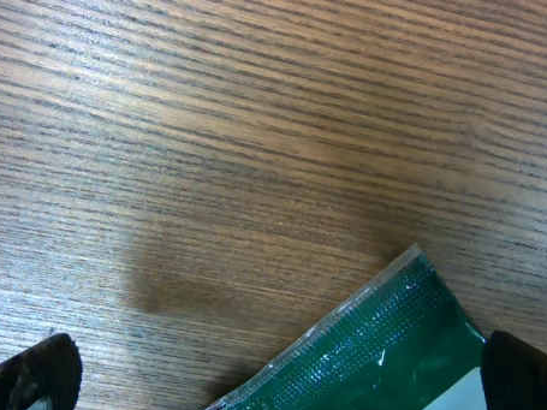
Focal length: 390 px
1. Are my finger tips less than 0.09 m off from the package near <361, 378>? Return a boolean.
true
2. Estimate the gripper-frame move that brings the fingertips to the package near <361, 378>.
0.025 m to the right / 0.025 m down / 0.015 m forward
